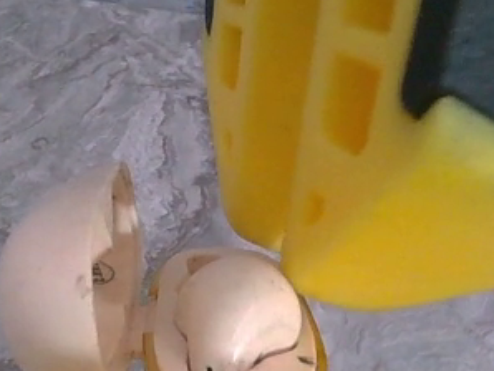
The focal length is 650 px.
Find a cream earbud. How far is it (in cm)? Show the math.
Location: (237, 313)
Edge pixels: (182, 335), (292, 290)
Size in the image = √((292 − 182)² + (335 − 290)²) = 119 px
Actual size ≈ 1.4 cm
Depth = focal length × actual size ÷ size in the image = 650 × 1.4 ÷ 119 = 7.6 cm
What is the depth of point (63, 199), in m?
0.079
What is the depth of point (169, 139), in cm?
46.2
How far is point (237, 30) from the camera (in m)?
0.104
